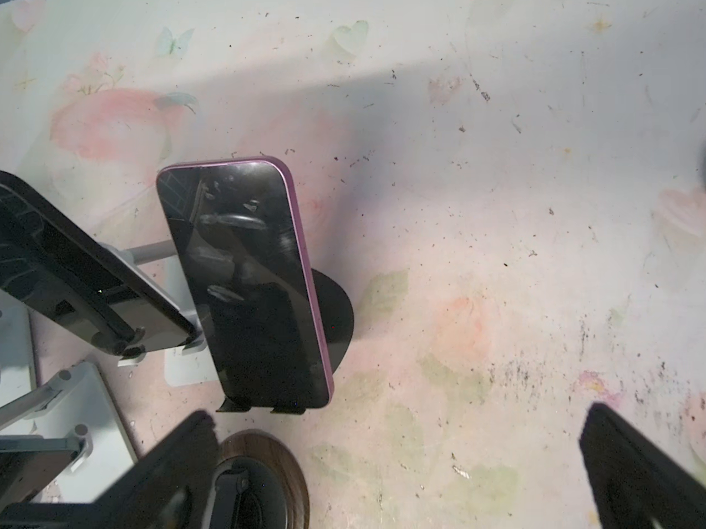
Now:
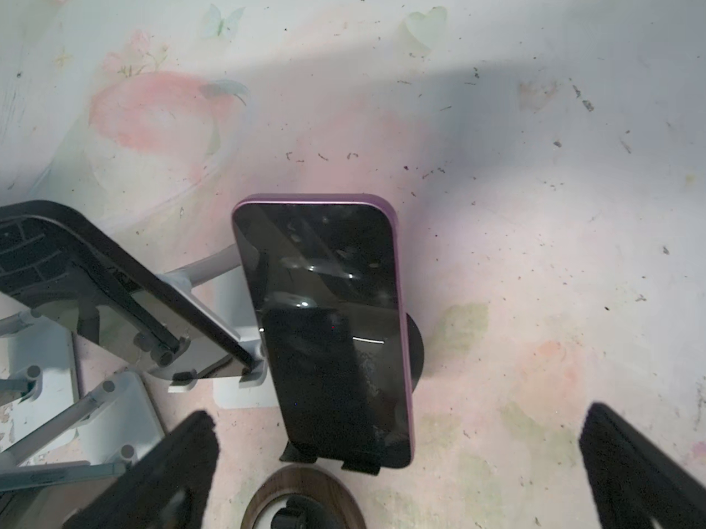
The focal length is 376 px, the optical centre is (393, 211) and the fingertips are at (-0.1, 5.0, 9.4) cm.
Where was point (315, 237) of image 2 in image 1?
[225, 196]
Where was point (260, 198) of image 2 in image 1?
[180, 165]
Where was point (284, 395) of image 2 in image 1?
[215, 346]
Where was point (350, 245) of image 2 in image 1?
[253, 198]
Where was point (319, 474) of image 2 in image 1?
[261, 437]
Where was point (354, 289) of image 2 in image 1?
[261, 238]
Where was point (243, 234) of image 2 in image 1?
[167, 202]
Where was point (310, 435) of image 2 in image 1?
[244, 388]
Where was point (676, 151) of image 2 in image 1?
[557, 129]
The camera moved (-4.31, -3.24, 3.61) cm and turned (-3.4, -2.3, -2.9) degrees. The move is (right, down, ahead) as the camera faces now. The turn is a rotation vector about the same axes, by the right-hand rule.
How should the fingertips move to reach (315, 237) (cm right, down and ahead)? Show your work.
Match in image 1: (225, 196)
Lens distortion: small
Corrected for the turn = (225, 196) rotated by (3.4, 2.3, 2.9) degrees = (244, 166)
Parallax in x = 244 - 315 = -71 px
Pixels from centre = 244 - 393 = -149 px
Depth = (focal length × move right - pixels from centre × move ahead) / parallax = (376 × (-4.31) - (-149) × 3.61) / (-71) = (-1620.56 - (-537.89)) / (-71) = -1082.67 / (-71) = 15.2 cm
Right of the camera = (x - centre x) × depth / focal length = (315 - 393) × 15.2 / 376 = -3.2 cm
Down from the camera = (y - centre y) × depth / focal length = (237 - 211) × 15.2 / 376 = 1.1 cm
From the fingertips = (right, down, depth) - fingertips = (-3.2, 1.1, 15.2) - (-0.1, 5.0, 9.4) = (-3.1, -3.9, 5.8) cm
Between the fingers? no
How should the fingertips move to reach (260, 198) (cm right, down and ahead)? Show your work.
Match in image 1: (180, 165)
Lens distortion: small
Corrected for the turn = (180, 165) rotated by (3.4, 2.3, 2.9) degrees = (201, 133)
Parallax in y = 133 - 198 = -65 px
Pixels from centre = 133 - 211 = -78 px
Depth = (focal length × move down - pixels from centre × move ahead) / parallax = (376 × (-3.24) - (-78) × 3.61) / (-65) = (-1218.24 - (-281.58)) / (-65) = -936.66 / (-65) = 14.4 cm
Right of the camera = (x - centre x) × depth / focal length = (260 - 393) × 14.4 / 376 = -5.1 cm
Down from the camera = (y - centre y) × depth / focal length = (198 - 211) × 14.4 / 376 = -0.5 cm
From the fingertips = (right, down, depth) - fingertips = (-5.1, -0.5, 14.4) - (-0.1, 5.0, 9.4) = (-5.0, -5.5, 5.0) cm
Between the fingers? no
